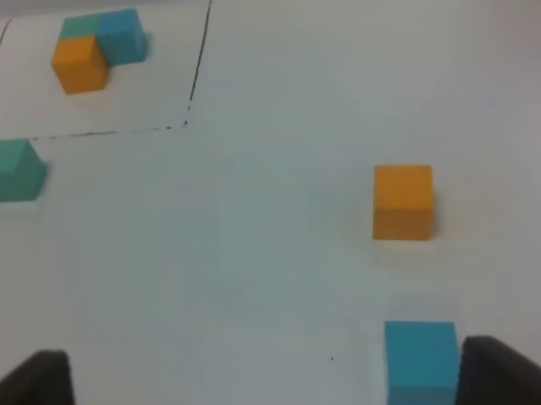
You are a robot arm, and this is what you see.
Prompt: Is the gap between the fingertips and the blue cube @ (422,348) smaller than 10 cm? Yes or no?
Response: No

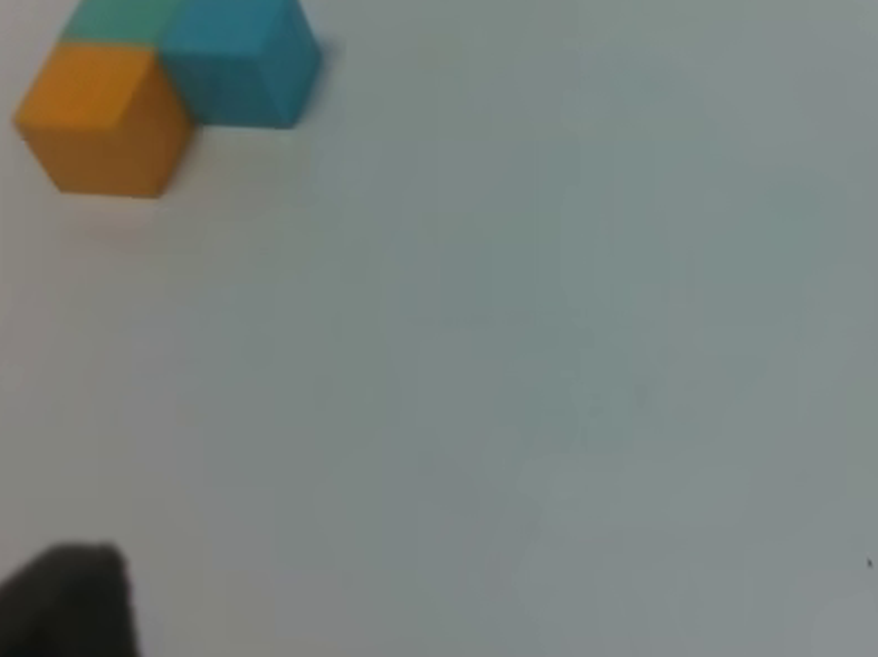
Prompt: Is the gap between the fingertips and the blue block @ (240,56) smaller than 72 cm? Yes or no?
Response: Yes

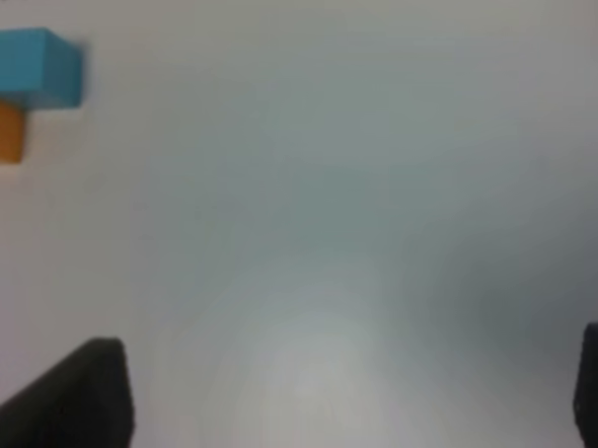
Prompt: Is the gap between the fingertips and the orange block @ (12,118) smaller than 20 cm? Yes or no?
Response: No

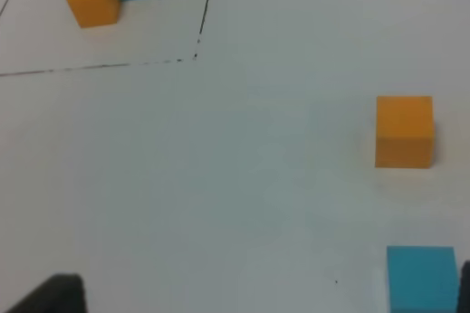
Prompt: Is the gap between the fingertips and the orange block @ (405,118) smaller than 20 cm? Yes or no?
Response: No

